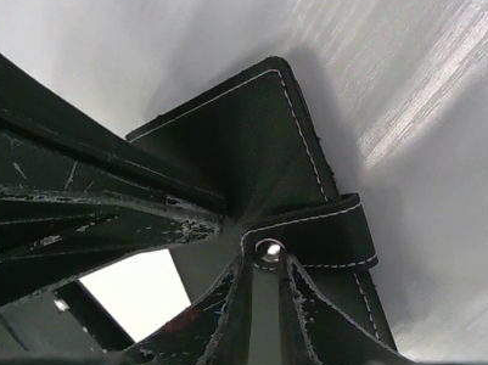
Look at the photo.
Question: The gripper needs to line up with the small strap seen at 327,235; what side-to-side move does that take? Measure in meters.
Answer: right 0.019

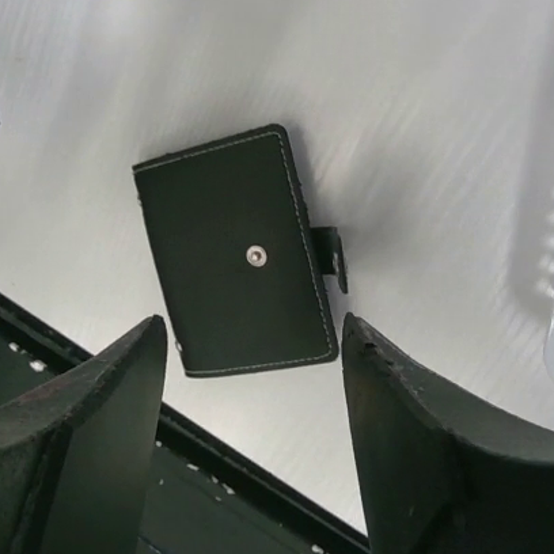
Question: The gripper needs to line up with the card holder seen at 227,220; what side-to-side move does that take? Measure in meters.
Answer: left 0.013

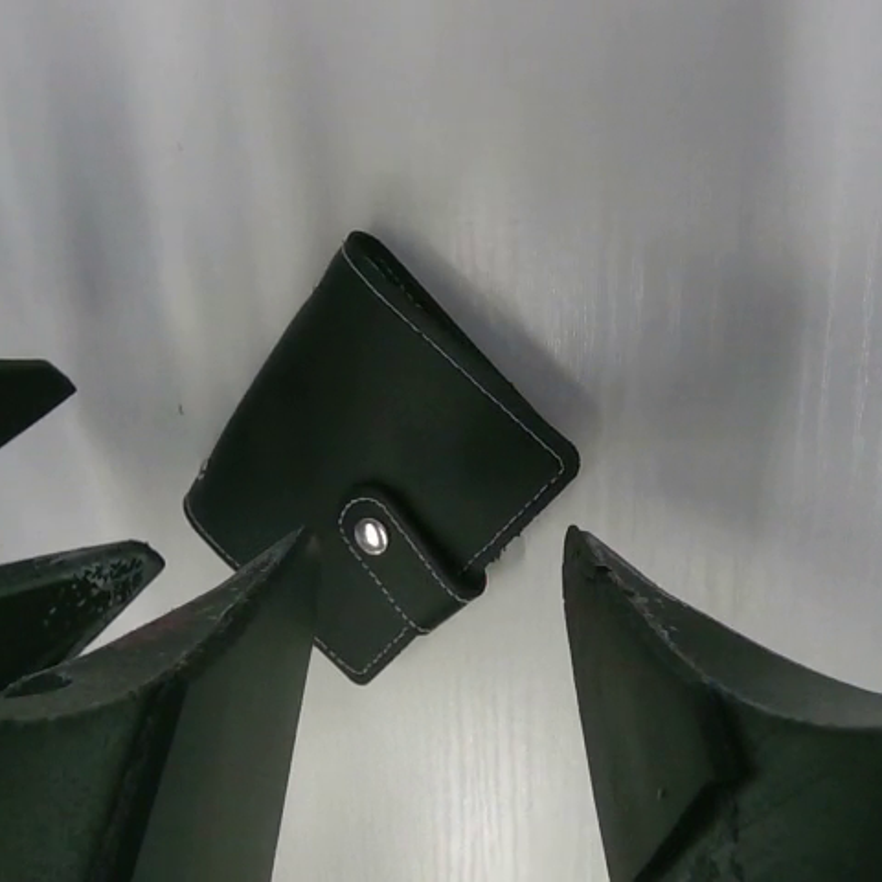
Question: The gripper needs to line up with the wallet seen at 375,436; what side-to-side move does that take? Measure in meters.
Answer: left 0.017

